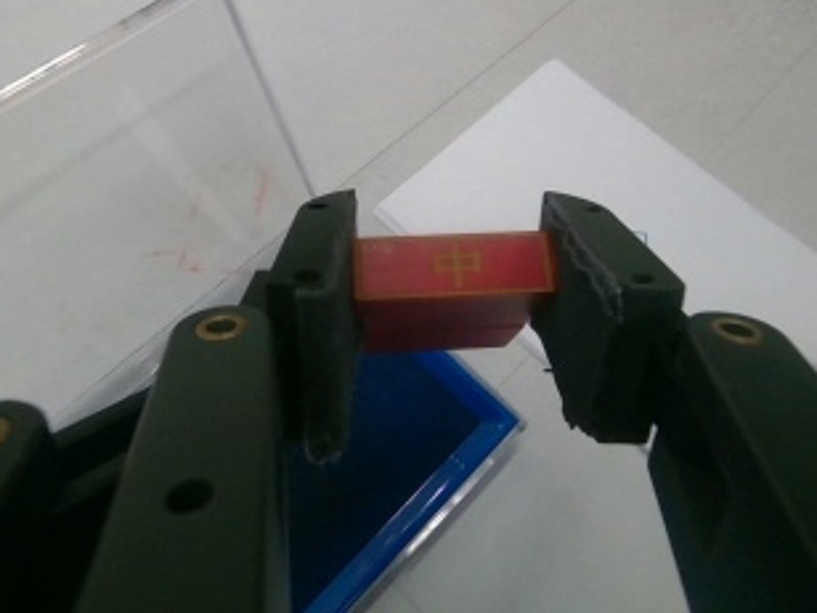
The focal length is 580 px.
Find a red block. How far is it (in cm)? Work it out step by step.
Position in the image: (449, 287)
Opposite edges: (356, 291), (553, 291)
Span in the image = 553 - 356 = 197 px
True span ≈ 3.4 cm
Distance = focal length × true span / span in the image = 580 × 3.4 / 197 = 10.0 cm
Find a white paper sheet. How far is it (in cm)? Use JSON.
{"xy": [555, 141], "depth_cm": 22.8}
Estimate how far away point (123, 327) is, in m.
0.187
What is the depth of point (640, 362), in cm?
8.3
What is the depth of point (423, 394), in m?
0.171
